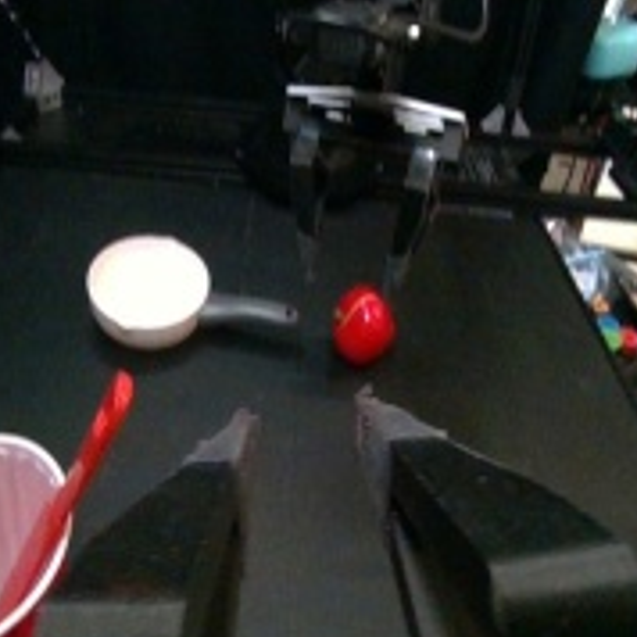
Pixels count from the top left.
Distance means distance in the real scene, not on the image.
how far between the spot at pixel [184, 116] and the spot at pixel [484, 348]
=> A straight line from the spot at pixel [184, 116] to the spot at pixel [484, 348] would be 50.5 centimetres long.
Give me the depth of the spot at pixel [162, 327].
=> The camera sees the spot at pixel [162, 327] at a depth of 47.5 centimetres.
camera to the spot at pixel [492, 323] distance pls
=> Relative to the camera, the spot at pixel [492, 323] sits at a depth of 56.6 centimetres.
Under 40 centimetres from the camera, the spot at pixel [520, 80]? Return a boolean.
=> false
Which of the two, the spot at pixel [338, 288] or the spot at pixel [524, 84], is further from the camera?
=> As for the spot at pixel [338, 288] and the spot at pixel [524, 84], the farther away is the spot at pixel [524, 84].
What's nearer the camera in this picture, the spot at pixel [484, 348] or the spot at pixel [184, 116]?
=> Of the spot at pixel [484, 348] and the spot at pixel [184, 116], the camera is closer to the spot at pixel [484, 348].
